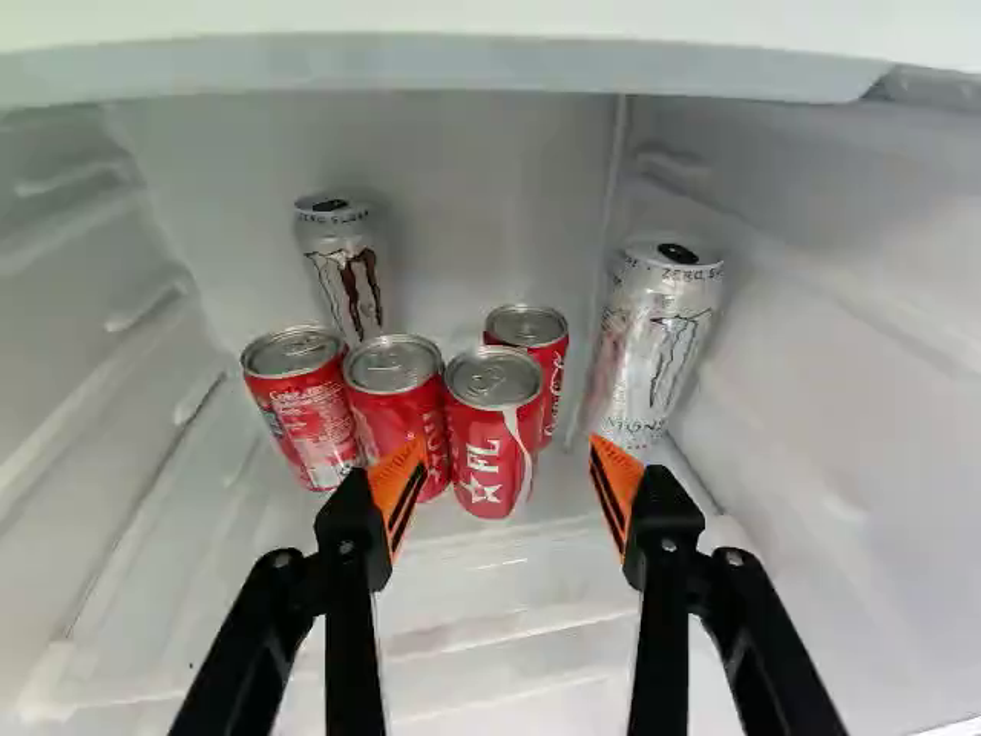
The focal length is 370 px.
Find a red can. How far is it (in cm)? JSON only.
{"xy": [495, 405], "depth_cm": 18.5}
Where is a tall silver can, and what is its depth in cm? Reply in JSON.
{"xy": [662, 279], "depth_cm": 19.3}
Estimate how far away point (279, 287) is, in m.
0.326
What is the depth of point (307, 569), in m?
0.118
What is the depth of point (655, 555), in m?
0.117
